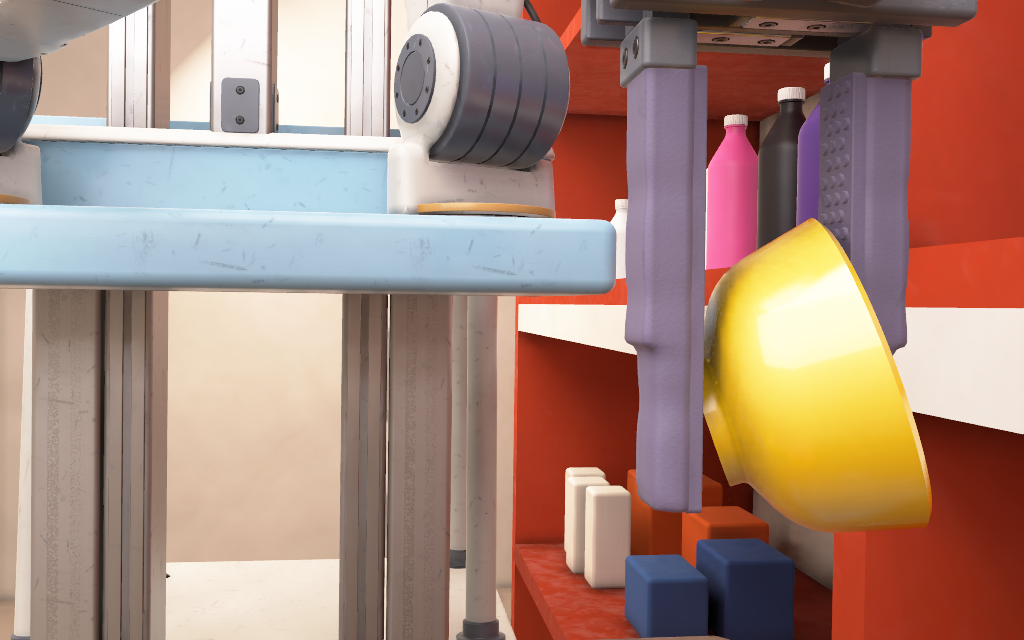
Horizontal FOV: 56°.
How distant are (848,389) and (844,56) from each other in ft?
0.277

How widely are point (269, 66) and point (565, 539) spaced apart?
1.875m

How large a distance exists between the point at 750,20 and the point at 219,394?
3.097 metres

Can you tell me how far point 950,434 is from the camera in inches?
27.92

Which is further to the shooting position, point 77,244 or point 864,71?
point 77,244

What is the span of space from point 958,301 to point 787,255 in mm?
438

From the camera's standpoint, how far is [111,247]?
1.921ft

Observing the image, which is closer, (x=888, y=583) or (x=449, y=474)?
(x=888, y=583)

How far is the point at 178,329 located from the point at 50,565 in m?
2.405

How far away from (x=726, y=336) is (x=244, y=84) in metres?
0.645

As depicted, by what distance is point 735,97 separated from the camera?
2321 mm

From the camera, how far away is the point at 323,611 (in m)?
1.078

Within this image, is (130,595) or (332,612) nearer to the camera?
(130,595)

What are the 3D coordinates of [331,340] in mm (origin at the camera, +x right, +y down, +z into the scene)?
(-600, 68, 3168)

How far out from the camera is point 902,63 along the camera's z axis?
0.214m

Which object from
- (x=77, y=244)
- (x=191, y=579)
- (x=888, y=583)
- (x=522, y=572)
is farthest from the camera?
(x=522, y=572)

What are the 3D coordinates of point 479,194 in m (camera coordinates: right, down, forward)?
(-0.024, -0.091, 0.691)

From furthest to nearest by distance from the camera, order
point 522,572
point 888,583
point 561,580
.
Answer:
point 522,572
point 561,580
point 888,583

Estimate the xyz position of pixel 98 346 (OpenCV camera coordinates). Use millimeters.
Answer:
(-352, 23, 811)

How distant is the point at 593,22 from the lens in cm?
22.8

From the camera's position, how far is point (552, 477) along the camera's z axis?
255.3 centimetres

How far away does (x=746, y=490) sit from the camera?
2626 mm

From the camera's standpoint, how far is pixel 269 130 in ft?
2.541
